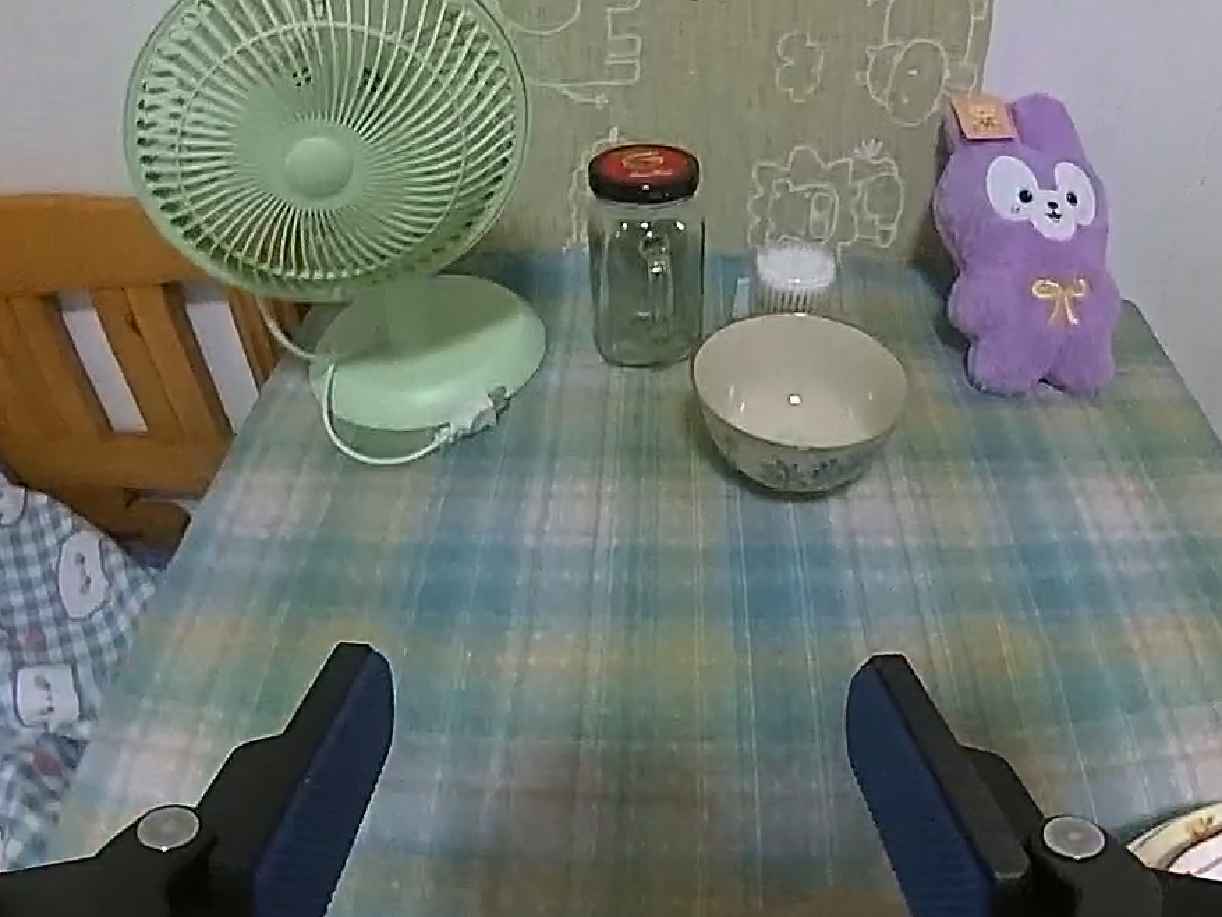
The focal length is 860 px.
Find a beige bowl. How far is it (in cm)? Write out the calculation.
Pixel: (801, 397)
Endpoints: (700, 403), (905, 403)
Size in the image = 905 − 700 = 205 px
Actual size ≈ 11.8 cm
Distance from the camera = focal length × actual size ÷ size in the image = 860 × 11.8 ÷ 205 = 49.5 cm
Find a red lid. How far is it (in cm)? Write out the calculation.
Pixel: (631, 170)
Endpoints: (588, 174), (698, 174)
Size in the image = 698 − 588 = 110 px
Actual size ≈ 6.9 cm
Distance from the camera = focal length × actual size ÷ size in the image = 860 × 6.9 ÷ 110 = 53.9 cm
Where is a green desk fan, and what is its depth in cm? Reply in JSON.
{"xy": [329, 108], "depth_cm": 36.8}
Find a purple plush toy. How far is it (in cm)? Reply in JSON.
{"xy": [1019, 208], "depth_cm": 53.2}
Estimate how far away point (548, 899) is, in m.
0.324
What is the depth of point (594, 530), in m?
0.486
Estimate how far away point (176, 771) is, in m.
0.365
